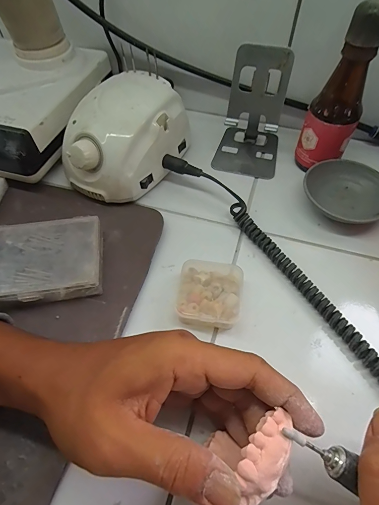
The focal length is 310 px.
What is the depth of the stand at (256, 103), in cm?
34.7
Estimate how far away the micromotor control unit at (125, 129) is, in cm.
34.5
